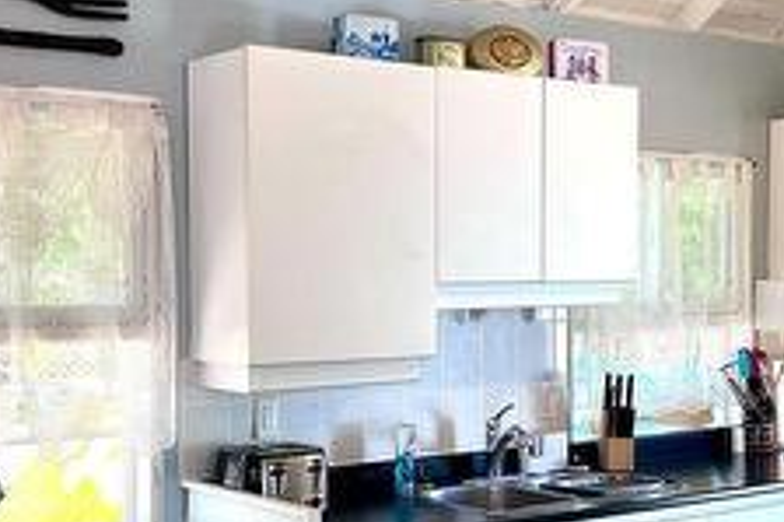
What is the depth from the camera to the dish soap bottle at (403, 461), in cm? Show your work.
Opposite edges: (405, 424), (405, 499)
Real span across the line of sight ≈ 22.3 cm
Span in the image = 499 - 424 = 75 px
Focal length ≈ 1330 px
Distance = focal length * real span / span in the image = 1330 * 22.3 / 75 = 395.5 cm
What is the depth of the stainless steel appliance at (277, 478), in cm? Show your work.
Opposite edges: (214, 459), (327, 478)
Real span across the line of sight ≈ 29.6 cm
Span in the image = sqrt((327 - 214)^2 + (478 - 459)^2) = 115 px
Distance = focal length * real span / span in the image = 1330 * 29.6 / 115 = 342.3 cm
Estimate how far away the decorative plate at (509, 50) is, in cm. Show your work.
Opposite edges: (466, 46), (544, 53)
Real span across the line of sight ≈ 23.1 cm
Span in the image = sqrt((544 - 466)^2 + (53 - 46)^2) = 78 px
Distance = focal length * real span / span in the image = 1330 * 23.1 / 78 = 393.9 cm
